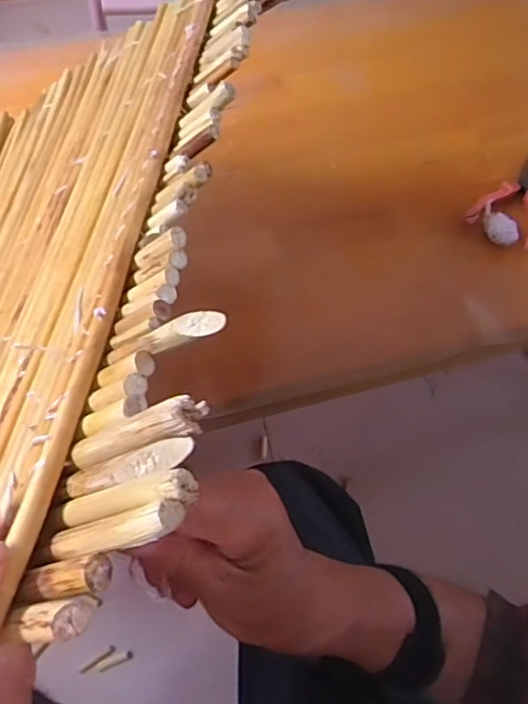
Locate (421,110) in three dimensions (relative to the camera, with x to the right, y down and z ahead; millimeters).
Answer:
(200, -307, 728)

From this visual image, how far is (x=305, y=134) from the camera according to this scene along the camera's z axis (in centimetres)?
67.3

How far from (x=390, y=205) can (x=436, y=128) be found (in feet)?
0.479

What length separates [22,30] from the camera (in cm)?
137.8

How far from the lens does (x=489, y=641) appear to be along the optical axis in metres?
0.353

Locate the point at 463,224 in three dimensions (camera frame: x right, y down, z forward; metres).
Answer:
(0.210, -0.134, 0.611)

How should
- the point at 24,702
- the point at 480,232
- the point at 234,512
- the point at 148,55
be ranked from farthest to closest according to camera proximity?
the point at 480,232 > the point at 148,55 > the point at 234,512 > the point at 24,702

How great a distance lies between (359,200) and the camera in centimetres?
66.3

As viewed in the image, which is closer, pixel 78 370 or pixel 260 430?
pixel 78 370

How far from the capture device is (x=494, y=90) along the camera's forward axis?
767mm

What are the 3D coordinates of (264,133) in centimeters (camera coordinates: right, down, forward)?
(0.1, -25.4, 67.5)

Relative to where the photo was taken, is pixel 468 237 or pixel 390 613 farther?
pixel 468 237

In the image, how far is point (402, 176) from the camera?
666 millimetres

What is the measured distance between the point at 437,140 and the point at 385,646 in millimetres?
573

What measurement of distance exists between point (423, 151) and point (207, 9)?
0.347 m

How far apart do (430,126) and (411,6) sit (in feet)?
0.823

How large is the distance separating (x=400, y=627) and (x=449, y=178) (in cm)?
49.9

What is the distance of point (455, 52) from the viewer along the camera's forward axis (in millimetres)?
811

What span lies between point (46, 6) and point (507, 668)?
64.85 inches

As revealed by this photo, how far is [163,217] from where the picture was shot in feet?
0.925

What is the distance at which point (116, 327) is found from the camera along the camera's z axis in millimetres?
248

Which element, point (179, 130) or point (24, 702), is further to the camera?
point (179, 130)

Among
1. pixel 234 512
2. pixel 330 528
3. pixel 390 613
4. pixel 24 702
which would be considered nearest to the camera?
pixel 24 702
